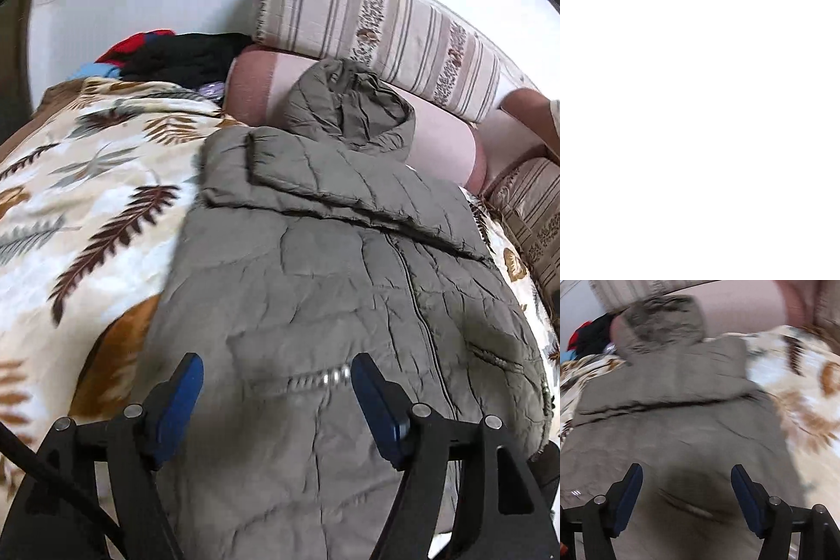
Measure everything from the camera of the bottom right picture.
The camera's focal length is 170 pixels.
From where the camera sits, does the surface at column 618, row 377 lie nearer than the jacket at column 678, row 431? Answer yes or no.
No
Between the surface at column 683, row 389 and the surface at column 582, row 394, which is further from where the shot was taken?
surface at column 582, row 394
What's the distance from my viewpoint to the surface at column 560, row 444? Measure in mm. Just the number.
402
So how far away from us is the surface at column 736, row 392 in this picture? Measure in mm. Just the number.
299
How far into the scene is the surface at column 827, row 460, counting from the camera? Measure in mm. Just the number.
216
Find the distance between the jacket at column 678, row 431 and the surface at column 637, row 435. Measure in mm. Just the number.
89
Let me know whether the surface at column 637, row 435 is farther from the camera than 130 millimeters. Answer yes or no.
Yes
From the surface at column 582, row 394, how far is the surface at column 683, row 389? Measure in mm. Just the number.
312
